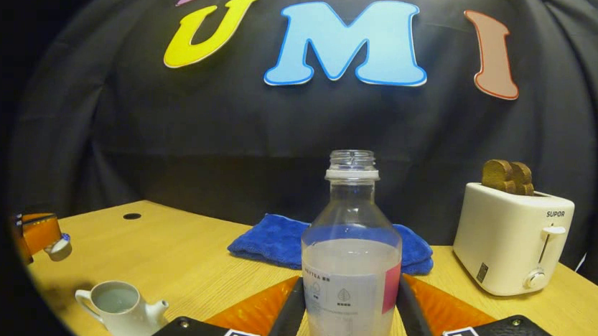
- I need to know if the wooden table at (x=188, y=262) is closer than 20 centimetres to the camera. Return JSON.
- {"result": false}
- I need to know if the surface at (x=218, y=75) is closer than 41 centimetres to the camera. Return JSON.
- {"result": false}
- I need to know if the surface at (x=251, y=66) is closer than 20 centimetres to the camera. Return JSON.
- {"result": false}
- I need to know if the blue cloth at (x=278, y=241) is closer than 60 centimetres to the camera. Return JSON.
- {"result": true}
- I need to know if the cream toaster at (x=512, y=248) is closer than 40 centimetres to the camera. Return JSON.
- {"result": true}
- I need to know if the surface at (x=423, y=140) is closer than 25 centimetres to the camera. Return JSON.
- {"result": false}
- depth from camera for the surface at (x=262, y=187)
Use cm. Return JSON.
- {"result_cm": 55}
